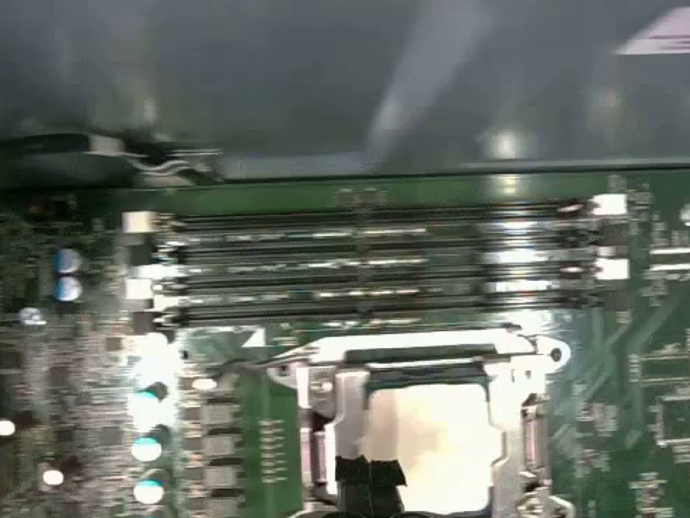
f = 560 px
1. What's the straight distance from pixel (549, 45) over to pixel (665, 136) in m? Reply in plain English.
About 0.091 meters, straight-line.
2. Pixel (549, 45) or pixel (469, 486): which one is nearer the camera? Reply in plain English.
That would be pixel (549, 45).
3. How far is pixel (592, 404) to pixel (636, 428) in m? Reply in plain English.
0.019 meters
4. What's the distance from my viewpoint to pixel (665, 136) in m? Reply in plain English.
0.159 meters or so.
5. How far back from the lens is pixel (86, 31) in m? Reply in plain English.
I'd estimate 0.083 meters.
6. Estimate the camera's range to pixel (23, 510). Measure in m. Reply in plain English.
Estimated at 0.182 meters.
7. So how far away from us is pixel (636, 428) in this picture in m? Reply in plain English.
Estimated at 0.198 meters.
